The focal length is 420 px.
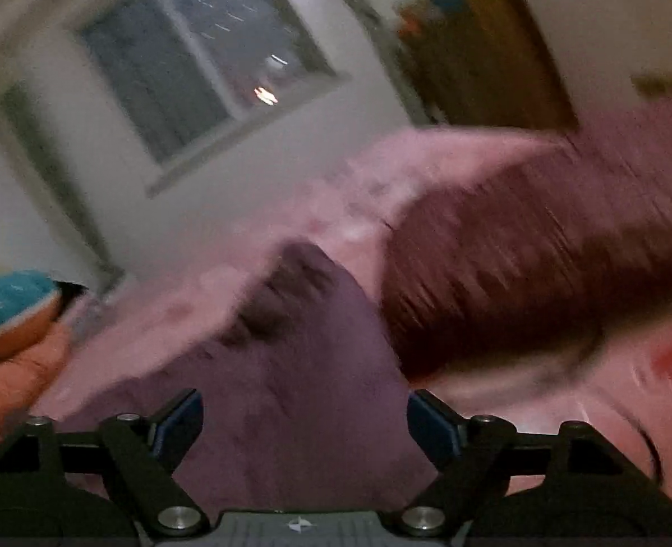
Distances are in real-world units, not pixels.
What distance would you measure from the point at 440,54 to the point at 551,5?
75.8 centimetres

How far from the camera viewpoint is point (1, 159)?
2.07 m

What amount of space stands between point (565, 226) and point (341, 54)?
2424mm

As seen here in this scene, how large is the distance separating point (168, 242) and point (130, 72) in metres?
1.20

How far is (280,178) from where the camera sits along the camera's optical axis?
2.53 metres

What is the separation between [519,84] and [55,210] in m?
2.78

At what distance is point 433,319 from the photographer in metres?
0.33

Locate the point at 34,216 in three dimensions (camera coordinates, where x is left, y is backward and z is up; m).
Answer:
(1.958, -2.213, 0.428)

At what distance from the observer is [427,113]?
2.46 m

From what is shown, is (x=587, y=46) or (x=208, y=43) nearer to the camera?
(x=587, y=46)

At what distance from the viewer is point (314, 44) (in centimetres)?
231.2

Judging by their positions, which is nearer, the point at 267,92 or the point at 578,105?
the point at 578,105

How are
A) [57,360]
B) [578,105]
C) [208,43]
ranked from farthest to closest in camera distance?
[208,43], [578,105], [57,360]

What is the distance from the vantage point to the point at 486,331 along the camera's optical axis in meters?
0.31

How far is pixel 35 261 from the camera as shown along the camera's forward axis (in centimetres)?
204.0

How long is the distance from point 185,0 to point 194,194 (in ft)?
4.47

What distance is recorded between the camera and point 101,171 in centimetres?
235.6

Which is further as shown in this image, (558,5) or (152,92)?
(152,92)

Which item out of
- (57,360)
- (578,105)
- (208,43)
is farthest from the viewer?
(208,43)

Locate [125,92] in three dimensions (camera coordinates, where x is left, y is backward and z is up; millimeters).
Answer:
(1373, -2350, 1236)

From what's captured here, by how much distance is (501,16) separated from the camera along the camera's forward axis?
4.521ft

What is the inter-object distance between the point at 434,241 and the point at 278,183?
2.26 meters

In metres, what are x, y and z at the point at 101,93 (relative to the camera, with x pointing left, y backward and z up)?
(1.479, -2.216, 1.197)
